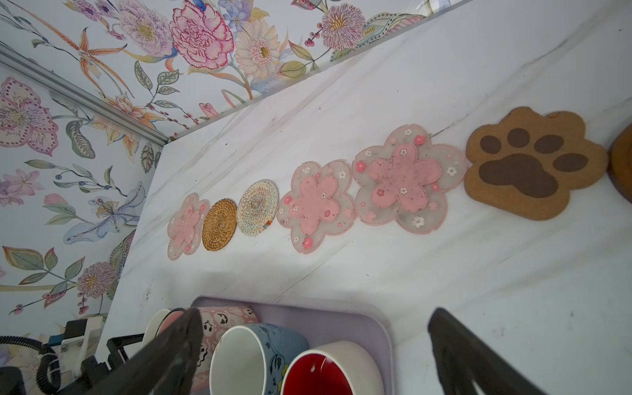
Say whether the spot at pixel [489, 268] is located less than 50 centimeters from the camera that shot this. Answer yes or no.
Yes

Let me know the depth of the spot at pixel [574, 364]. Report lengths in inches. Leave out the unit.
8.0

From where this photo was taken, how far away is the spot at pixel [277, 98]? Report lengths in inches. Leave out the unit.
21.4

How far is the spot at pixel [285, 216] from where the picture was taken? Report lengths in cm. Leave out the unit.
41.4

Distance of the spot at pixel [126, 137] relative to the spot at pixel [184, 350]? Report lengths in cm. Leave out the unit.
91.8

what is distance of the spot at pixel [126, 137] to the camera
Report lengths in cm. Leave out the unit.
75.3

